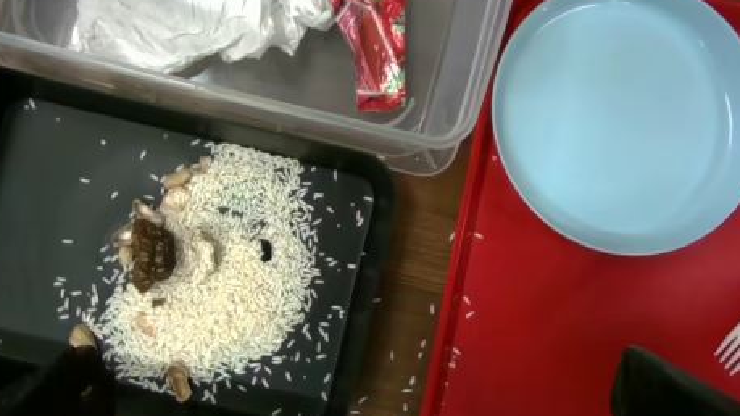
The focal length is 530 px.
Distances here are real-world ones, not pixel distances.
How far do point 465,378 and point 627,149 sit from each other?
190mm

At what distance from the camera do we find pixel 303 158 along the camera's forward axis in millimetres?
343

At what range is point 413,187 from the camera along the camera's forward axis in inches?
13.81

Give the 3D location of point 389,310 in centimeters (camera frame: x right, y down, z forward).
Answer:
(1.3, 6.7, 34.9)

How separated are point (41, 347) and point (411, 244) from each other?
0.247 meters

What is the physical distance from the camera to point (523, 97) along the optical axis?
35.2 centimetres

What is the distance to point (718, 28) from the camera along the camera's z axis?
343 mm

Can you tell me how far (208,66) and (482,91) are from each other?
175 mm

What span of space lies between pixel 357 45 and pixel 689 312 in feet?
0.939

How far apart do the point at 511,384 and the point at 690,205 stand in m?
0.170

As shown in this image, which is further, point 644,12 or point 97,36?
point 644,12

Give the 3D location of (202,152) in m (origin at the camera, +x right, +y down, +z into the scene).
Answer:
(-0.110, -0.036, 0.339)

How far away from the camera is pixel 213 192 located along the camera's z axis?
1.111ft

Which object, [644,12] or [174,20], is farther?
[644,12]

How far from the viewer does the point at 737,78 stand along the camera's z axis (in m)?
0.349

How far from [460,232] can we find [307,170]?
108 mm

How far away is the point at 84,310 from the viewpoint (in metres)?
0.333

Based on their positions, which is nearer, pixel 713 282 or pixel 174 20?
pixel 174 20

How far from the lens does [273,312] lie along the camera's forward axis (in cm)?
34.0

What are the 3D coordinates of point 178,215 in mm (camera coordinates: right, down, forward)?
(-124, 4, 336)

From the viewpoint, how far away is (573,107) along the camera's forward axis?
1.166ft
